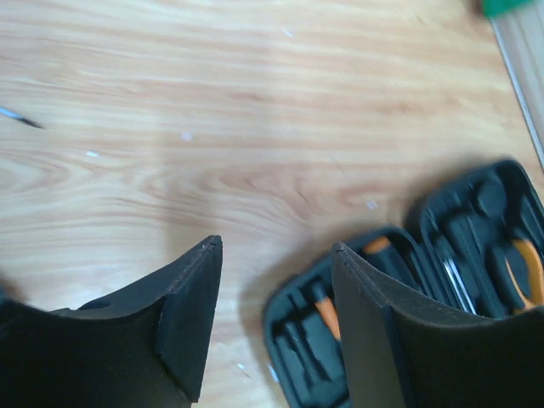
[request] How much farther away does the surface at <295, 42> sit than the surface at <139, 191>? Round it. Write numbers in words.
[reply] five centimetres
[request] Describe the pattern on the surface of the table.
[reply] It has a light brown wood grain with curved, wavy lines.
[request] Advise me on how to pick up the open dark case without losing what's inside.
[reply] Keep it level or close it gently first, so the items inside don't fall out.
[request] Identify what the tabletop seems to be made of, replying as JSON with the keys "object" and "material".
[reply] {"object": "tabletop", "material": "wood or wood-look laminate"}
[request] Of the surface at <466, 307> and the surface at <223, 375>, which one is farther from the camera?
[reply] the surface at <466, 307>
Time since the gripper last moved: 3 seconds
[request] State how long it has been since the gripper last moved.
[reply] 3 seconds
